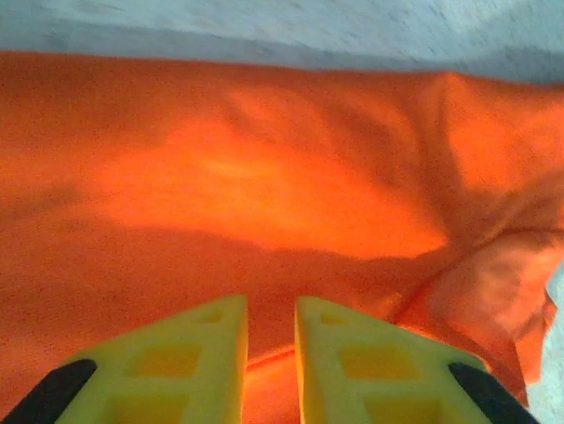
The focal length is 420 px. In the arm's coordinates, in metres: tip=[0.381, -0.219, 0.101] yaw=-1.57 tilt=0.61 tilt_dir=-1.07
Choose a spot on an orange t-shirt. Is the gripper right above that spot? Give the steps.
Orange t-shirt: at (243, 175)
Going straight down, the gripper lands at: (164, 221)
Gap right in the picture ≈ 0.031 m
Gap up in the picture ≈ 0.014 m
Picture right, in the arm's axes = (cos(yaw), sin(yaw)) = (cos(-1.57), sin(-1.57)) = (0.001, -1.000)
Picture up, in the arm's axes = (-sin(yaw), cos(yaw)) = (1.000, 0.001)
Move = gap right × picture right + gap up × picture up = 0.031 × (0.001, -1.000) + 0.014 × (1.000, 0.001) = (0.014, -0.031) m
Target = tip + move = (0.381, -0.219) + (0.014, -0.031) = (0.395, -0.250) m
Length of the move = √(0.014² + (-0.031)²) = 0.034 m
Lined up (within 0.02 m)? 0.034 ≥ 0.02, so no
